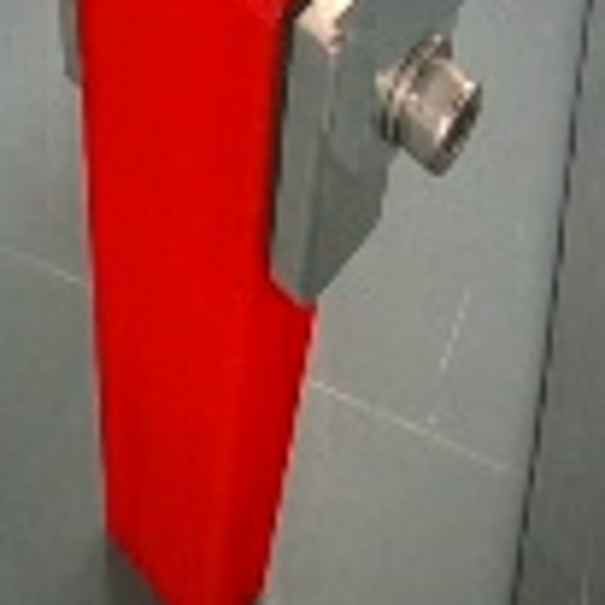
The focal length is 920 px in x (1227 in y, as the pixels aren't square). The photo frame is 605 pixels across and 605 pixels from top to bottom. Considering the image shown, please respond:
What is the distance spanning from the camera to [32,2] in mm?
319

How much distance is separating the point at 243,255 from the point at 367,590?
0.119 metres

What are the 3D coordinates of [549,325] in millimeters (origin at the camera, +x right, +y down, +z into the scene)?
(74, 5, 295)

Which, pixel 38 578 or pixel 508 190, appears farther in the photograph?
pixel 508 190

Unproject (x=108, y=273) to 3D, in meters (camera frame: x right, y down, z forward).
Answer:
(-0.039, -0.004, 0.179)

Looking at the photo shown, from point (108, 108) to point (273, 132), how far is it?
0.036 metres

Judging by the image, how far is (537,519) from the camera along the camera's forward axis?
9.88 inches

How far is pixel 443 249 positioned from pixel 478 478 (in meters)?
0.061

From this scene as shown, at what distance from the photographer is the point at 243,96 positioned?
130 millimetres

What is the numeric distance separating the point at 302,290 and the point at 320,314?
0.449 feet

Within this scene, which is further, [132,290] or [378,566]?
[378,566]

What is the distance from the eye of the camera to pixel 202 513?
0.202m

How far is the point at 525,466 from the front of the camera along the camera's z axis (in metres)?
0.271

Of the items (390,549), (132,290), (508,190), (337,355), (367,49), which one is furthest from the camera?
(508,190)

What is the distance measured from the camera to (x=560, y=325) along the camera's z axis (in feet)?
0.924

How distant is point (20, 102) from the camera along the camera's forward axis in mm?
298

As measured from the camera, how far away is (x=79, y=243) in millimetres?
277

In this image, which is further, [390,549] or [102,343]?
[390,549]

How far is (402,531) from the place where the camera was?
0.255 meters

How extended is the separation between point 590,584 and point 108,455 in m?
0.119

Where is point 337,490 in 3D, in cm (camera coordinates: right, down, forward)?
(0.9, 3.9, 25.7)

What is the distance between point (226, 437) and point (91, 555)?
74 millimetres

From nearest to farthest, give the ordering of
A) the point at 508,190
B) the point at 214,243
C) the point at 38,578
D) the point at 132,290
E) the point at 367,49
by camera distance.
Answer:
the point at 367,49 → the point at 214,243 → the point at 132,290 → the point at 38,578 → the point at 508,190
